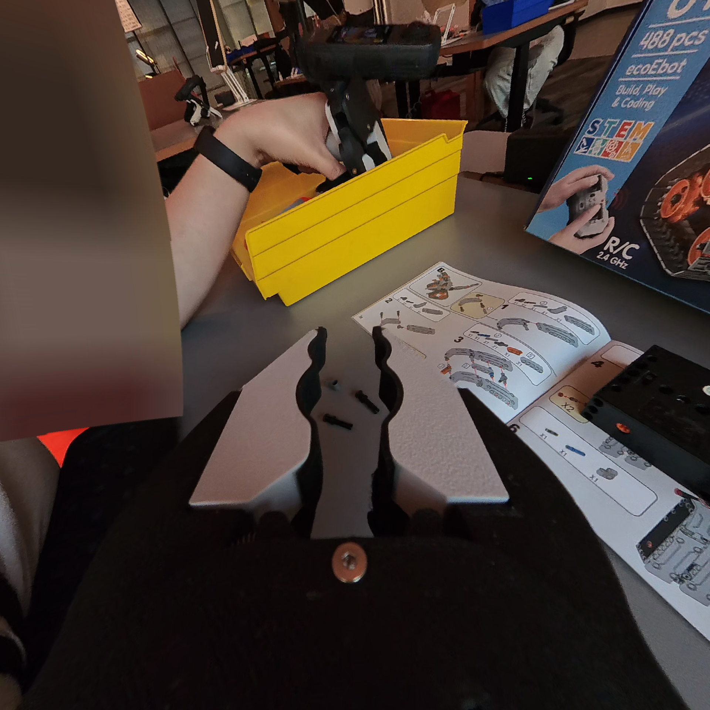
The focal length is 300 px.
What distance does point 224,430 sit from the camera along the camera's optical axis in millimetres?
80

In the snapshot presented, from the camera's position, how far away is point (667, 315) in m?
0.223

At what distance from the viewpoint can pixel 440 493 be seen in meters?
0.065

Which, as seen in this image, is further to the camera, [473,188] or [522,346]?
[473,188]

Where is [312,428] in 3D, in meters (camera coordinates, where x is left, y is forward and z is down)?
(0.012, 0.080, 0.020)

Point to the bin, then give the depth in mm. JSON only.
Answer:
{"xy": [353, 226], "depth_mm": 338}

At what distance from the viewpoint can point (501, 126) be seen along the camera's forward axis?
104.87 inches

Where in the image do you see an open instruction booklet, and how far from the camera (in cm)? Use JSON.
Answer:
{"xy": [499, 345], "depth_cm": 22.5}

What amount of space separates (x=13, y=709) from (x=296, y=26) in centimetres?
354.9

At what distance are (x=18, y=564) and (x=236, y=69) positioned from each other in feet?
23.064

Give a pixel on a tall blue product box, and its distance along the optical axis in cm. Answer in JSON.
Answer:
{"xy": [634, 154], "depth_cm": 21.5}

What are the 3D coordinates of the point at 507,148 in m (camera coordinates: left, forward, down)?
(-0.204, 0.400, -0.278)

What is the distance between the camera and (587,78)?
299.6 centimetres

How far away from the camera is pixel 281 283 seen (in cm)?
33.5

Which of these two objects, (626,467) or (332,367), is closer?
(626,467)

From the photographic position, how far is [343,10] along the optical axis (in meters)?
2.728

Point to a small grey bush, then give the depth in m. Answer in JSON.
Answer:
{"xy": [333, 384], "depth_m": 0.257}

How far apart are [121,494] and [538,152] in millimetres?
563

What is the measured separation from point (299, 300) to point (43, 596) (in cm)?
30.8

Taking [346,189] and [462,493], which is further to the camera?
[346,189]

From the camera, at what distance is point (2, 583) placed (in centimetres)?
17.7
